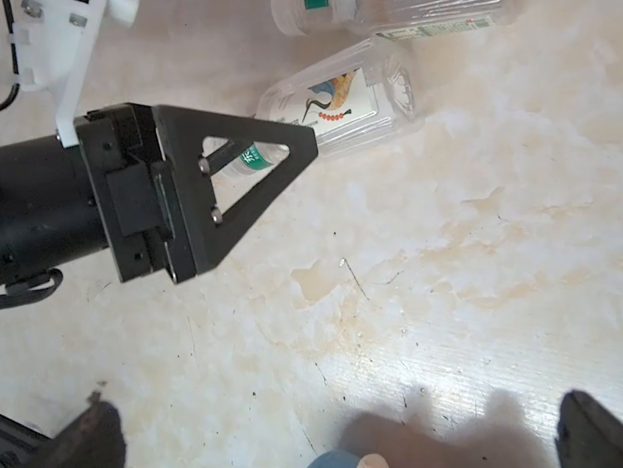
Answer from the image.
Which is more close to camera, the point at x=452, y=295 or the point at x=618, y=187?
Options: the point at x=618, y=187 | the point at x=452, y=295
the point at x=618, y=187
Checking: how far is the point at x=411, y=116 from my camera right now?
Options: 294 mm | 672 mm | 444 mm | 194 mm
294 mm
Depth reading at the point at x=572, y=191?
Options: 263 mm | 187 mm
263 mm
